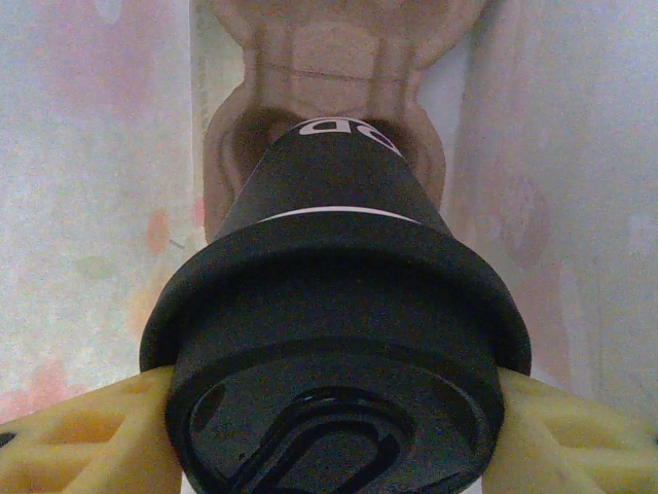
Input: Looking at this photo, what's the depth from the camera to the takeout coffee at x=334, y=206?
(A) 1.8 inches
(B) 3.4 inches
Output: (B)
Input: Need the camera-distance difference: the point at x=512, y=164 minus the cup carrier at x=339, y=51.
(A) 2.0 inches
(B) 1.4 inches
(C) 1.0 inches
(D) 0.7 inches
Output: (A)
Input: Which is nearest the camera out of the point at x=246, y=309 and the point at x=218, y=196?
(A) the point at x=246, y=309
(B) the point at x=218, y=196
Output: (A)
